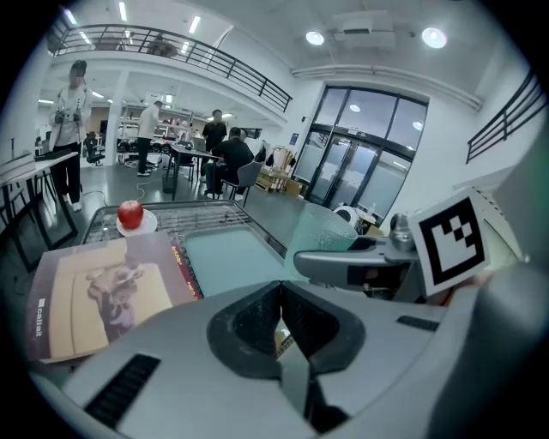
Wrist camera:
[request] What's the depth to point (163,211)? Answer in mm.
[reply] 396 mm
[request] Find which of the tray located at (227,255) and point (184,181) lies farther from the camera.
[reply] Point (184,181)
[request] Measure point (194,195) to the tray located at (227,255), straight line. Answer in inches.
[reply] 82.0 in
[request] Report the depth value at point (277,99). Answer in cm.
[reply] 369.8 cm
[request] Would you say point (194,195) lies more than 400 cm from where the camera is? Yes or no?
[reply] No
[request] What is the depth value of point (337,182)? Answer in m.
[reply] 3.681 m
